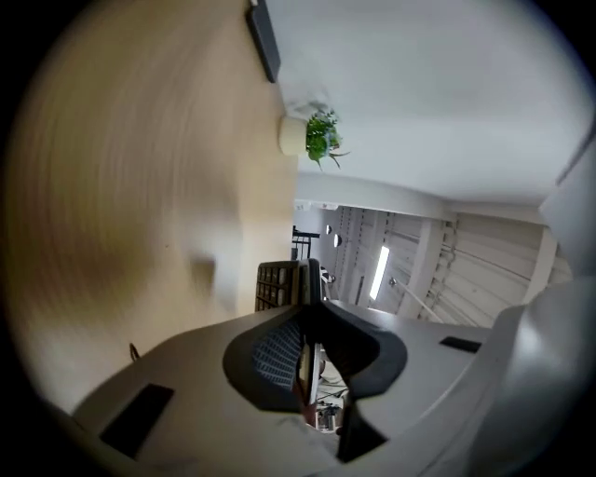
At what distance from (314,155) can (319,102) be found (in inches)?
6.39

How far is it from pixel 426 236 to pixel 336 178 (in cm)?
164.7

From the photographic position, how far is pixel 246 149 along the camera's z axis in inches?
7.42

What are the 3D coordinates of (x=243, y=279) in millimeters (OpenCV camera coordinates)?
(-122, 85, 236)

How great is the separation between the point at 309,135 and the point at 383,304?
12.263 ft

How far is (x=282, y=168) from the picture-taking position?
454 mm

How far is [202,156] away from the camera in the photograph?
106 mm

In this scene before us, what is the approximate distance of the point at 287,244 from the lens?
75.5cm

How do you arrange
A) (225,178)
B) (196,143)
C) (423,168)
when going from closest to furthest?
(196,143)
(225,178)
(423,168)

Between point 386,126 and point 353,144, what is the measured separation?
219 millimetres

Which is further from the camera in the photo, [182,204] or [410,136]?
[410,136]

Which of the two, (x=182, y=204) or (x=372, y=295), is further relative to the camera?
(x=372, y=295)

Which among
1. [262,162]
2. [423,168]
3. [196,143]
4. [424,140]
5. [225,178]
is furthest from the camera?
[423,168]

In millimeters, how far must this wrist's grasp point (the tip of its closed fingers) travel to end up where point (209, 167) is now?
166

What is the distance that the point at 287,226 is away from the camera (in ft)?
2.30

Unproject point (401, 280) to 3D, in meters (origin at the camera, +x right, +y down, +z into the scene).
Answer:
(1.935, 1.005, 2.578)

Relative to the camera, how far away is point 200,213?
0.12 m

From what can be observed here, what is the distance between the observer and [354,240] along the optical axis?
473.4 cm

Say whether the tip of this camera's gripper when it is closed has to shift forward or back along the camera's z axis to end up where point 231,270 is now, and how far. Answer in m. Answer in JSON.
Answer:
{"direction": "forward", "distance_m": 0.083}

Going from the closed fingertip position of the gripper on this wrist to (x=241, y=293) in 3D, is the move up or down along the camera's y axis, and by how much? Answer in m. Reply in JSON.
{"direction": "down", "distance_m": 0.054}

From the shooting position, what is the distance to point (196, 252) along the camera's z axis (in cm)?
11.7

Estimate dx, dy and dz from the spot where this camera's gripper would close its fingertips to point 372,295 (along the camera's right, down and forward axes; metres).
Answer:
(1.346, 1.293, 2.625)

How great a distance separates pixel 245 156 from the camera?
19.0 cm

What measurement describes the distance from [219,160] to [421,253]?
2.53 metres

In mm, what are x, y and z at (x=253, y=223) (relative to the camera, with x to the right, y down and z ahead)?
(-111, -20, 265)

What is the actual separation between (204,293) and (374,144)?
76.1 centimetres
